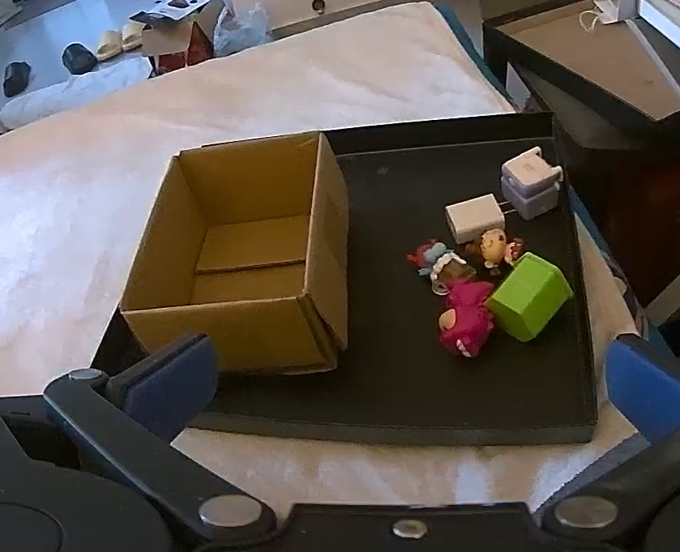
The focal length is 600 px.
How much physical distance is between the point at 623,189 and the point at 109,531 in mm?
747

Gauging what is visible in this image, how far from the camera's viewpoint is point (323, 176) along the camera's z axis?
0.476 metres

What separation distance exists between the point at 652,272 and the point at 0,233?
34.97 inches

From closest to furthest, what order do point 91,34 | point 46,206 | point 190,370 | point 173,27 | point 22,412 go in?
1. point 22,412
2. point 190,370
3. point 46,206
4. point 173,27
5. point 91,34

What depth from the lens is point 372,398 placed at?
437 millimetres

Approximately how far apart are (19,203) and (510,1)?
0.783 metres

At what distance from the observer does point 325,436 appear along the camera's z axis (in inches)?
16.85

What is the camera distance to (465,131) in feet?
1.903

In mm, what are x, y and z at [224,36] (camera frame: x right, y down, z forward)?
(-337, -657, 1573)

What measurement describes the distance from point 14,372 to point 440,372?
1.315 feet

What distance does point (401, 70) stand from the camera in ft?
2.319

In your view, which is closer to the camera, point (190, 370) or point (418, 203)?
point (190, 370)

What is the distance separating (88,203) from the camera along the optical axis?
27.29 inches

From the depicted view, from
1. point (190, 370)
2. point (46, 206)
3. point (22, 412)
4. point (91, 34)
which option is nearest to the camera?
point (22, 412)

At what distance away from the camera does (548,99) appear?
0.648 m

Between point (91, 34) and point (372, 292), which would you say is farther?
point (91, 34)

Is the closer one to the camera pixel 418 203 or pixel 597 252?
pixel 597 252

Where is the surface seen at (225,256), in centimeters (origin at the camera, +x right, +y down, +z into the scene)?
(-10.6, -1.7, 55.6)

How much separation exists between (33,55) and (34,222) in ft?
6.635

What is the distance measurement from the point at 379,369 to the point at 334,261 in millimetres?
88

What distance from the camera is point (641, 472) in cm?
6.2

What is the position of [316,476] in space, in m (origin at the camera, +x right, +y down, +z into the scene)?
(-0.019, 0.145, 0.421)

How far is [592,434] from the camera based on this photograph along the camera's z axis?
0.367m
